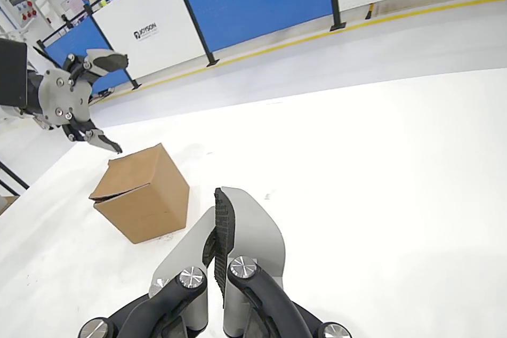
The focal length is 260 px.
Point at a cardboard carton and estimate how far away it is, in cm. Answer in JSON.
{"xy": [142, 193], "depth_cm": 28.6}
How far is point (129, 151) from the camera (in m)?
0.565
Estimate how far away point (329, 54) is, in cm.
197.0
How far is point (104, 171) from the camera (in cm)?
55.3
